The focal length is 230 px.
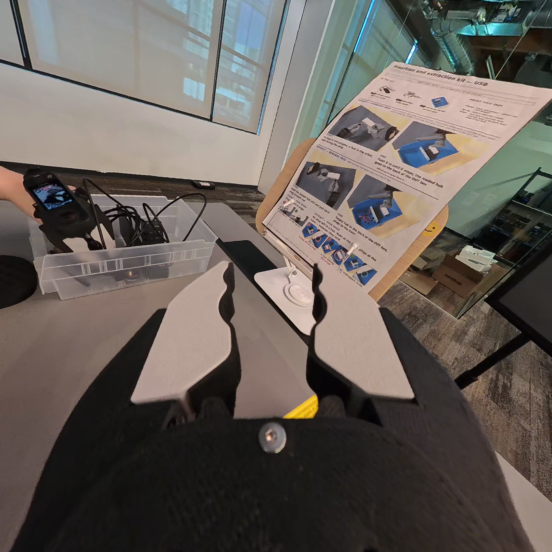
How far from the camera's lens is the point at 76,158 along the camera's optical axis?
7.259ft

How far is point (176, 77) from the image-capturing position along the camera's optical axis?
237.2cm

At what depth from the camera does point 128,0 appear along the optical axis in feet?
6.23

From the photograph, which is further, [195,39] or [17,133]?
[195,39]

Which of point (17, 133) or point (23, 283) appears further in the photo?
point (17, 133)

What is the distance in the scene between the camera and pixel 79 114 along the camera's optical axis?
205.5 cm

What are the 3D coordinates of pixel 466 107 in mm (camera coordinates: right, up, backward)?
(312, 276, -379)

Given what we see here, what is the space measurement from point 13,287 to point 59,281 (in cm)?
7.5

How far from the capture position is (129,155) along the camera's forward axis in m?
2.46

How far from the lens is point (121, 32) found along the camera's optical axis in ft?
6.47

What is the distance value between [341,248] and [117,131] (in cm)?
285.4

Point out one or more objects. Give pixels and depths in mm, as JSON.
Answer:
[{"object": "grey table", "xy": [74, 343], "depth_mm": 346}, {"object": "printed instruction sheet", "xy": [388, 179], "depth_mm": 393}, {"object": "bin", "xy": [119, 262], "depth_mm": 407}]

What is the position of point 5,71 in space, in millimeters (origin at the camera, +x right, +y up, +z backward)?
(-1984, 1498, -1696)

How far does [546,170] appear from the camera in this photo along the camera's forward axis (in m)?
4.59

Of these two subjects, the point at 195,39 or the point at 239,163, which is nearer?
the point at 195,39

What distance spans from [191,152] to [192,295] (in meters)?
3.28

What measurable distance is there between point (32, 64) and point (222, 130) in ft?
5.42

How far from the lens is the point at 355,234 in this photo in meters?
0.41
